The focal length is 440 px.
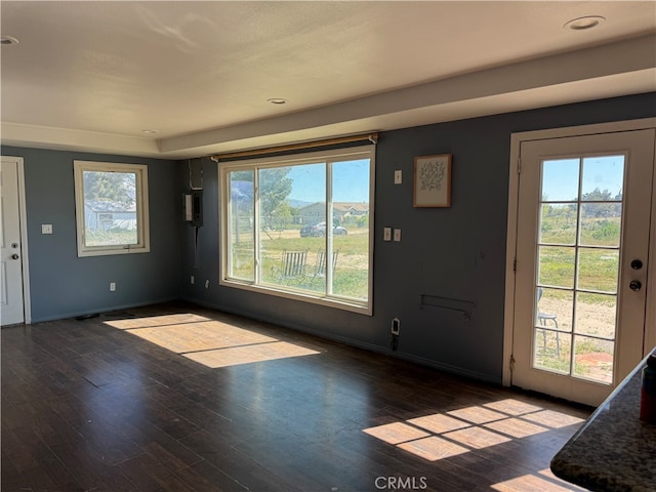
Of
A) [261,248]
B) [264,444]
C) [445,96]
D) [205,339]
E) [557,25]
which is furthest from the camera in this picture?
[261,248]

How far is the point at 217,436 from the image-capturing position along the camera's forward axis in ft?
8.87

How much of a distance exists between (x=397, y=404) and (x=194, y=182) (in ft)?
15.0

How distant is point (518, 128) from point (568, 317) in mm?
1440

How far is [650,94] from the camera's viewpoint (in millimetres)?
2750

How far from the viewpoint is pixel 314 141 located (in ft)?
15.3

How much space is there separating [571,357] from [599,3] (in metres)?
2.30

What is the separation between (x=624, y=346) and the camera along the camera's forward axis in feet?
9.53

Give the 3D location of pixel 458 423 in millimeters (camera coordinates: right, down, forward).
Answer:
(851, 1157, 2854)

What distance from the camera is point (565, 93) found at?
2.81m

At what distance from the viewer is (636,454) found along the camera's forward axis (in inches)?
34.7

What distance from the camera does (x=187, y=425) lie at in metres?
2.84

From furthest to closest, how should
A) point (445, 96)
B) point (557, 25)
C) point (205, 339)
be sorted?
1. point (205, 339)
2. point (445, 96)
3. point (557, 25)

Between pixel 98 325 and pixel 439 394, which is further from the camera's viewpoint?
pixel 98 325

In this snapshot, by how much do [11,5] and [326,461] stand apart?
2.70 metres

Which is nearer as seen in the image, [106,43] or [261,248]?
[106,43]

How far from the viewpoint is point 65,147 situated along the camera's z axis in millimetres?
5273

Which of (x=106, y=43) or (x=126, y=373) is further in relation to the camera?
(x=126, y=373)

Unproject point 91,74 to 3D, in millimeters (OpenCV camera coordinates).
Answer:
(-1607, -1168, 2982)

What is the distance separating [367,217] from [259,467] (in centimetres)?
268

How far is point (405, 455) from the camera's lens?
8.11 ft

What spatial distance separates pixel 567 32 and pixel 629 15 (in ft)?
0.89

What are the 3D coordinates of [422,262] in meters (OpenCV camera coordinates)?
(0.86, 0.15, 3.97)
